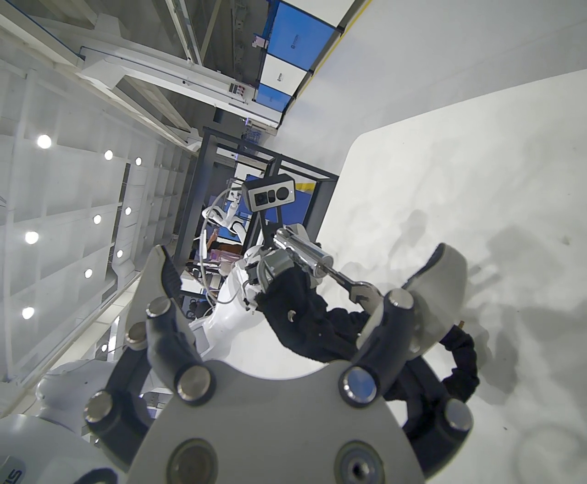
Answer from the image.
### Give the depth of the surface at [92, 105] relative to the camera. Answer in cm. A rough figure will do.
384 centimetres

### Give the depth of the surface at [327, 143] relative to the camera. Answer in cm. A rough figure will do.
283 centimetres

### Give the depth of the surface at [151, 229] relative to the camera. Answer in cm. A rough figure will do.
658 centimetres

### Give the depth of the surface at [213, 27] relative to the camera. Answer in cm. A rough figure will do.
501 centimetres

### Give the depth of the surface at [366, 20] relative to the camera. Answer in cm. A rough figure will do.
262 centimetres

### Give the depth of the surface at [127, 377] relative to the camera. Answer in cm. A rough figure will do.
7 centimetres

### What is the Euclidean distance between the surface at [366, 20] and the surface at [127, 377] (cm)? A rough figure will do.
397 centimetres

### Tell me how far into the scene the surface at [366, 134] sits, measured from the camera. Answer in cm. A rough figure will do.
58 centimetres

